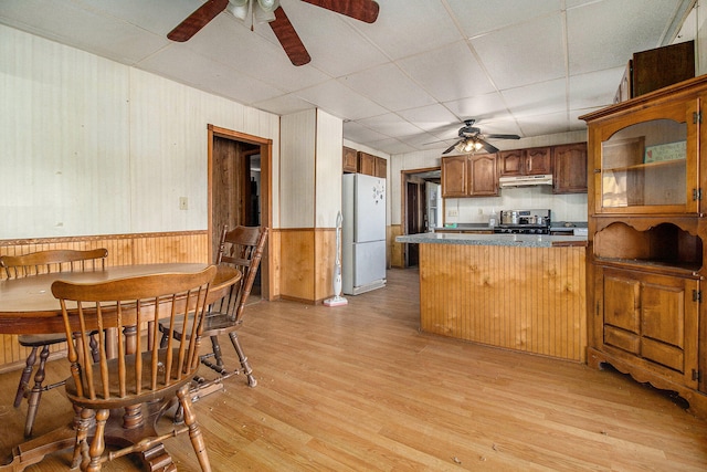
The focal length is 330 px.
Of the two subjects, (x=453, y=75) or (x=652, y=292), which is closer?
(x=652, y=292)

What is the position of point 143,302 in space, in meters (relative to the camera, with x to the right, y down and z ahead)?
(-0.84, 0.27, 1.32)

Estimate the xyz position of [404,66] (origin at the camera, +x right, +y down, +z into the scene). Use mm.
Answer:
(483, -1590, 3094)

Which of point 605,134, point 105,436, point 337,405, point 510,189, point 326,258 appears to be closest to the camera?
point 105,436

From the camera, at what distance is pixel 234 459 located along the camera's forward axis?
1.51 metres

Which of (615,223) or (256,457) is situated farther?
(615,223)

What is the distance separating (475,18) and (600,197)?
1556 mm

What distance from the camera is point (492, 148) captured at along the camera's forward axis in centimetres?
443

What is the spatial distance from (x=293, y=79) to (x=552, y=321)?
127 inches

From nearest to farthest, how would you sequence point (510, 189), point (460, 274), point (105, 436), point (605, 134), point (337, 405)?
point (105, 436)
point (337, 405)
point (605, 134)
point (460, 274)
point (510, 189)

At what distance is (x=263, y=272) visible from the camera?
14.8ft

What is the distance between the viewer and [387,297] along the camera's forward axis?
15.1 feet

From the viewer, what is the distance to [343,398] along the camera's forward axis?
2010 mm

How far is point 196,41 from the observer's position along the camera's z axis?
2.61 meters

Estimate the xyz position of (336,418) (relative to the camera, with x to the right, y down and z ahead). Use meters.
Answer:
(-0.09, 1.00, 1.81)

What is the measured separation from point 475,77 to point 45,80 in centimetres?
375

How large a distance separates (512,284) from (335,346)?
1.57 meters

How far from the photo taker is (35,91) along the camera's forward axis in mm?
2535

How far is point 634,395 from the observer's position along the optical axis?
6.62 feet

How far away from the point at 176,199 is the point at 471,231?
463 cm

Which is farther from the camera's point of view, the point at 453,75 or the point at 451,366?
the point at 453,75

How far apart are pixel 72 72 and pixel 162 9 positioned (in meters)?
1.16

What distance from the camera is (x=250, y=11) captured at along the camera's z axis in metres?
1.79
